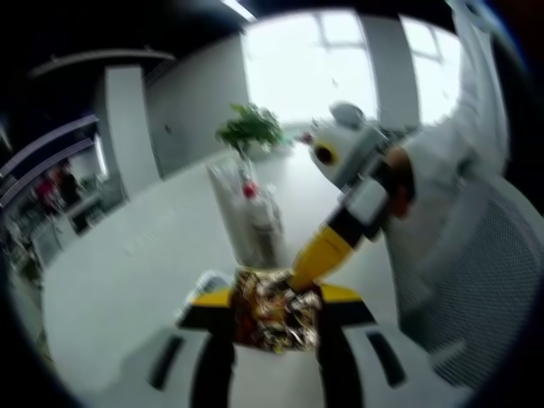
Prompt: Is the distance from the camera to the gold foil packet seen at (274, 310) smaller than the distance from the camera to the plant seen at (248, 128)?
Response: Yes.

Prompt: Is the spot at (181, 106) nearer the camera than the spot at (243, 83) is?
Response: No.

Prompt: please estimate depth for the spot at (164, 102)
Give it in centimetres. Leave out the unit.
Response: 245

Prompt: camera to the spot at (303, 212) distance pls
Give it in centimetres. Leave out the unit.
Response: 43

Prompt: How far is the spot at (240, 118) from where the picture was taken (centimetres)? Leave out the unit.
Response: 96

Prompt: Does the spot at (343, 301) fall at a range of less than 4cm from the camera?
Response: No.

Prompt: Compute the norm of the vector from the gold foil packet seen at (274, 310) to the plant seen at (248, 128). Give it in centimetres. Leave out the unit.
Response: 98

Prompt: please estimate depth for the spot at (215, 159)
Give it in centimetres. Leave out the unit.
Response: 133

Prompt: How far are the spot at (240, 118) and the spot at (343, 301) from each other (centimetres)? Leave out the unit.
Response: 107

